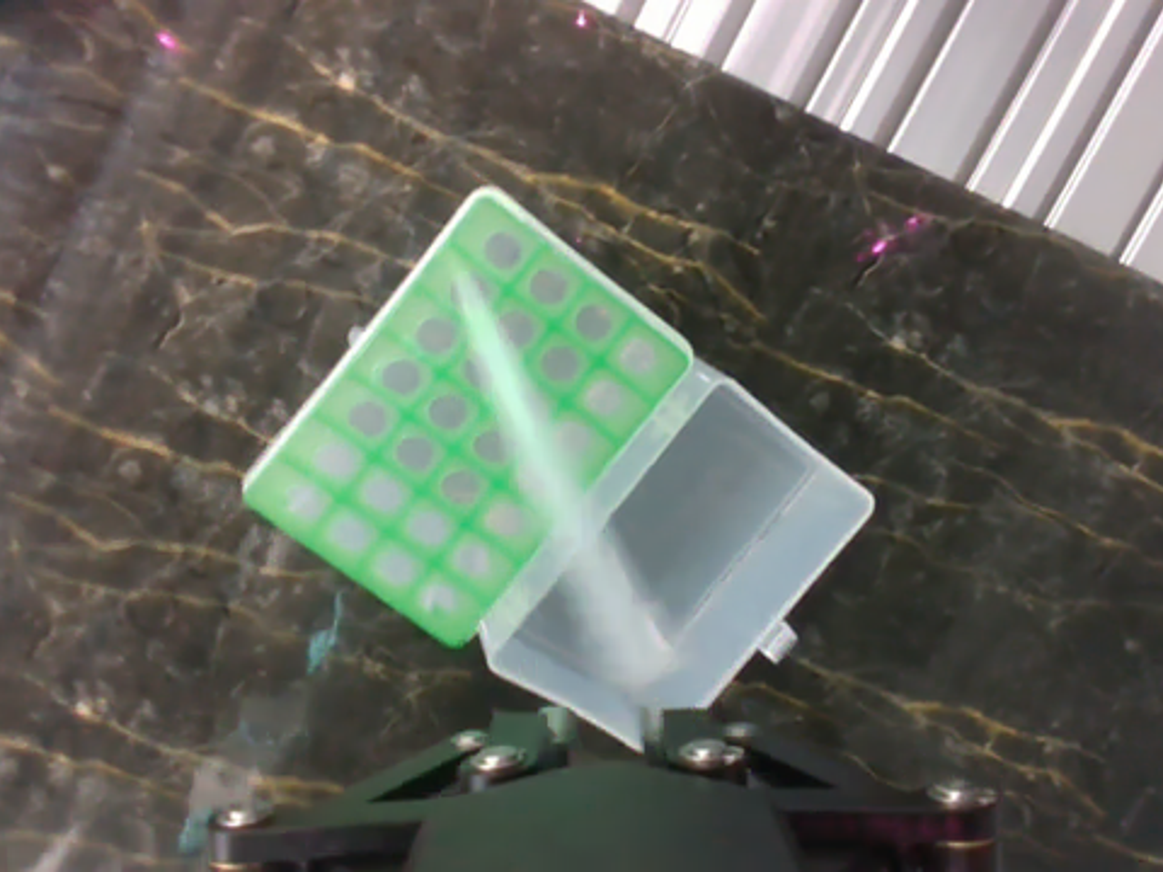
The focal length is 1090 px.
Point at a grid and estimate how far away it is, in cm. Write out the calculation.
Pixel: (381, 480)
Endpoints: (345, 573), (591, 267)
Span in pixels = sqrt((591 - 345)**2 + (573 - 267)**2) = 393 px
Real span ~ 12.4 cm
Depth = focal length * real span / span in pixels = 1090 * 12.4 / 393 = 34.4 cm
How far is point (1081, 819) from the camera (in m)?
0.528
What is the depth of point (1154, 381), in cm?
49.6
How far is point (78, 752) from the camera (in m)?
0.481
